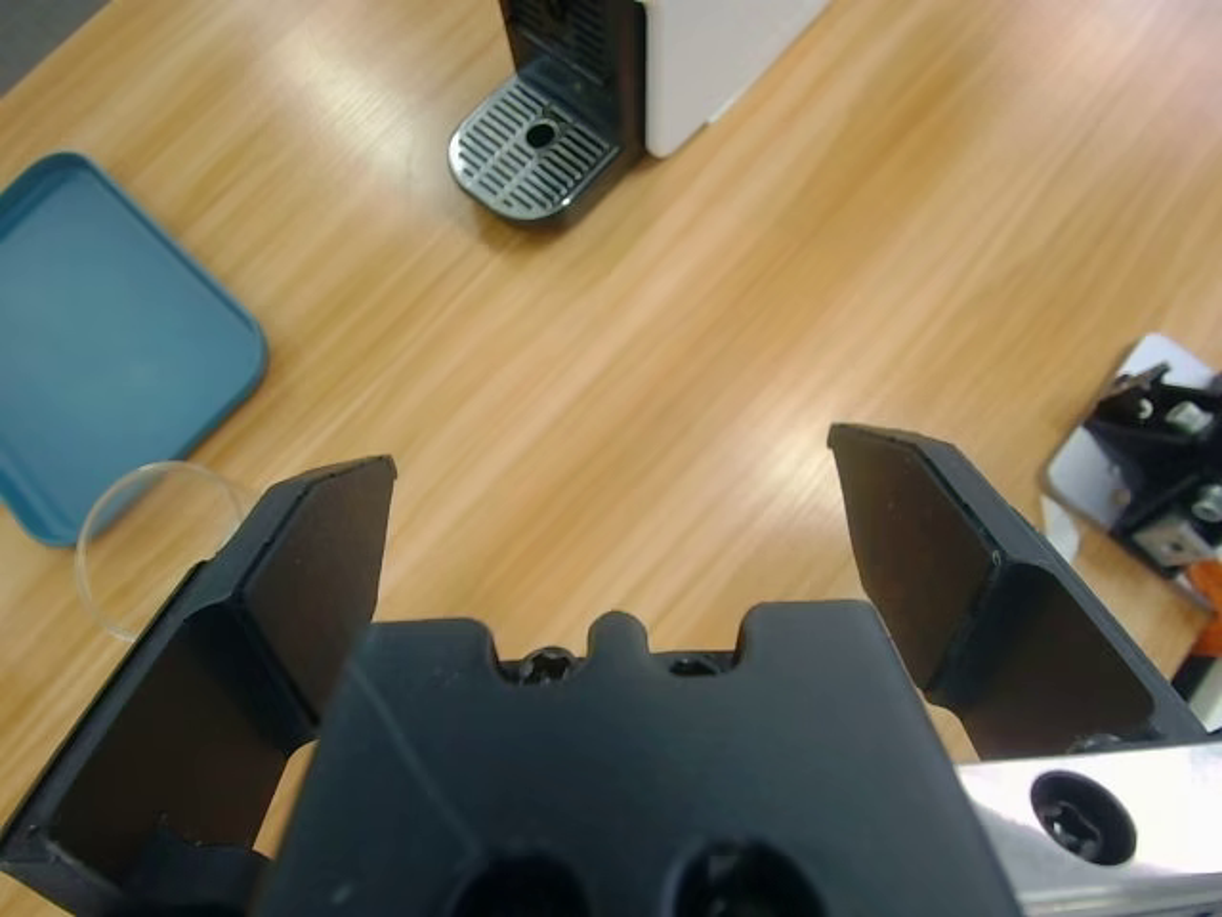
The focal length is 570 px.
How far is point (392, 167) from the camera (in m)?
0.347
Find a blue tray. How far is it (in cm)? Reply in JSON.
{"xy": [128, 354], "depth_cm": 32.9}
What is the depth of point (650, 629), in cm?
28.6
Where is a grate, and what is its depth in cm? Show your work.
Pixel: (524, 153)
Endpoints: (490, 207), (560, 109)
Span in pixels = sqrt((560 - 490)^2 + (207 - 109)^2) = 120 px
Physical span: about 7.1 cm
Distance from the camera = focal length * physical span / span in pixels = 570 * 7.1 / 120 = 33.7 cm
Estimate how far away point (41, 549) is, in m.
0.308
